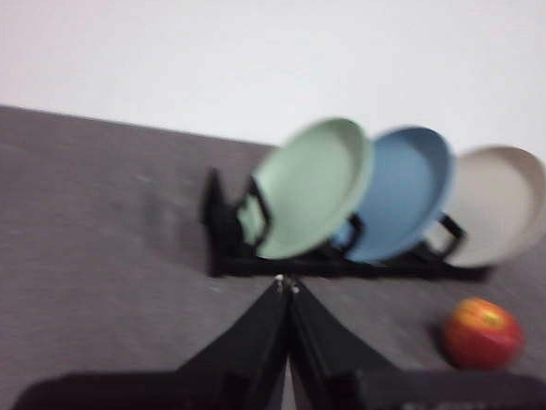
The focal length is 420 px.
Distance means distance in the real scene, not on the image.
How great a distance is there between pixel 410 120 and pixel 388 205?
0.43 m

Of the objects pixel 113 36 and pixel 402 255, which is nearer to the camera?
pixel 402 255

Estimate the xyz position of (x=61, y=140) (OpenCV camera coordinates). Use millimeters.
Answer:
(-316, -97, 650)

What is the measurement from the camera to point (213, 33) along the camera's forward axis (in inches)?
27.83

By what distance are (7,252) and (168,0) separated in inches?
17.38

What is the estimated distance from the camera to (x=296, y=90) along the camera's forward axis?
80.3 cm

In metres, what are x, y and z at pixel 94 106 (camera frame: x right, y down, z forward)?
(-0.298, -0.164, 0.723)

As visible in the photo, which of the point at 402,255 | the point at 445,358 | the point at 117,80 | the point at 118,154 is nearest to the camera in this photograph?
the point at 445,358

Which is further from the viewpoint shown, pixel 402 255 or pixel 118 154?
pixel 118 154

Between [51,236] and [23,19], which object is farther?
[23,19]

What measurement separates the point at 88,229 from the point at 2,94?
0.34 metres

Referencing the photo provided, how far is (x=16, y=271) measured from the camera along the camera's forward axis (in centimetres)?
41.3

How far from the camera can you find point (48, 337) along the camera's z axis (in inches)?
14.29

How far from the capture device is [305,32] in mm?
745

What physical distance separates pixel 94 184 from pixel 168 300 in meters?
0.23

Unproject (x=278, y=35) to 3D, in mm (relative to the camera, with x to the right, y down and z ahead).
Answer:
(10, -293, 736)

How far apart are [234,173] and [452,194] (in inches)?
13.68

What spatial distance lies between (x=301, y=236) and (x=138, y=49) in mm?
430

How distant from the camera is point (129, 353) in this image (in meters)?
0.37

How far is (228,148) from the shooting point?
2.583 ft

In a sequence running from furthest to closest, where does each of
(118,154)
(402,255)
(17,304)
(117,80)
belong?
(117,80) → (118,154) → (402,255) → (17,304)

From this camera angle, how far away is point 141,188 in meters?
0.60

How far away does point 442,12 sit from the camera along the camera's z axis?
787mm
